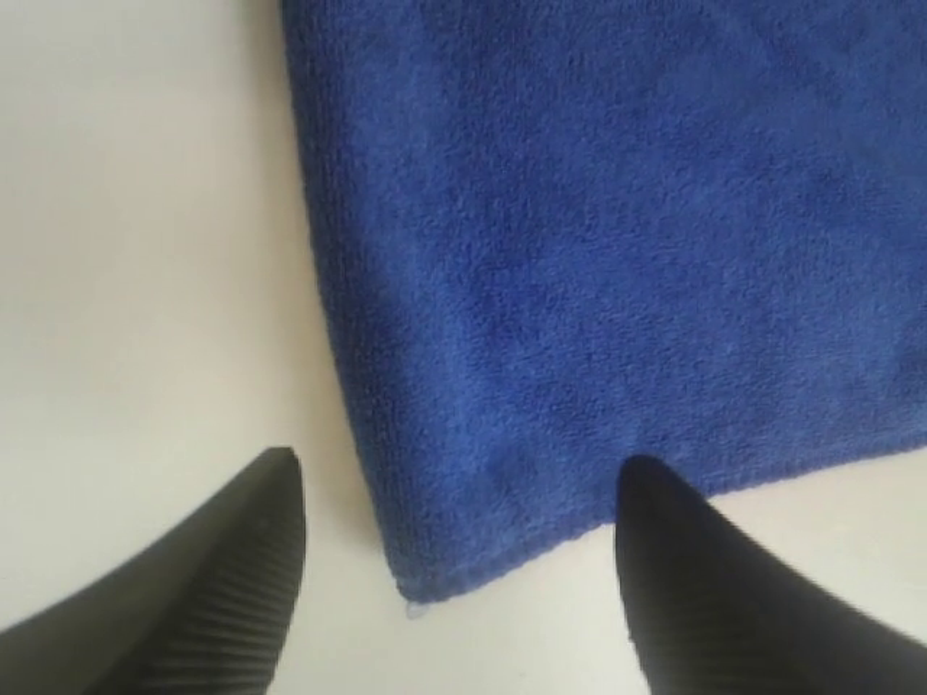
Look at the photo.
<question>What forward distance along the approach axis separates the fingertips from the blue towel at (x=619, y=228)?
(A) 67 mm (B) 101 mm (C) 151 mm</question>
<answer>A</answer>
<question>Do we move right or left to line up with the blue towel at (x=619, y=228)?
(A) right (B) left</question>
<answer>A</answer>
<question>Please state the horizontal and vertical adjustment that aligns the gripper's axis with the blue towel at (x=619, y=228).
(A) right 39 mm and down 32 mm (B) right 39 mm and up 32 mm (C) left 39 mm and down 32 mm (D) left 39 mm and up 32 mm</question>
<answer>B</answer>
